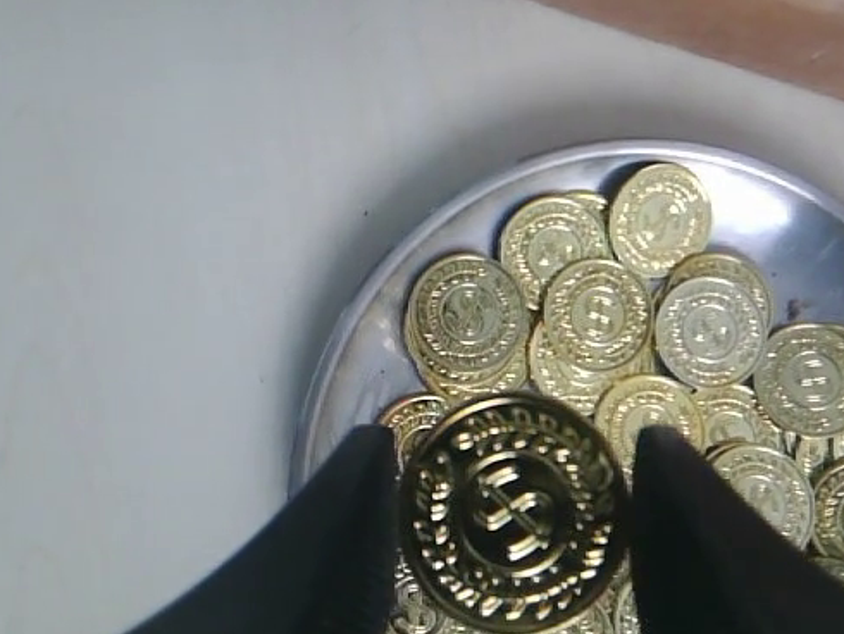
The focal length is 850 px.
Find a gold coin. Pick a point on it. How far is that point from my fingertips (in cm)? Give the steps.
Where the fingertips would meet: pixel (520, 489), depth ≈ 12.0 cm
Gold coin: pixel (514, 491), depth ≈ 11.8 cm
Ahead = object depth − fingertip depth = 11.8 − 12.0 = -0.2 cm
Right of the fingertips ≈ -0.1 cm
Down from the fingertips ≈ 0.0 cm
Total distance = √(ahead² + right² + down²) = √((-0.2)² + (-0.1)² + 0.0²) = 0.2 cm
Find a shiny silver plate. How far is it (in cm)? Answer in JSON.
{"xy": [831, 269], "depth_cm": 26.4}
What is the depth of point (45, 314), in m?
0.24
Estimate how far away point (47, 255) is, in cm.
24.1
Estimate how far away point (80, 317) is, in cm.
24.0
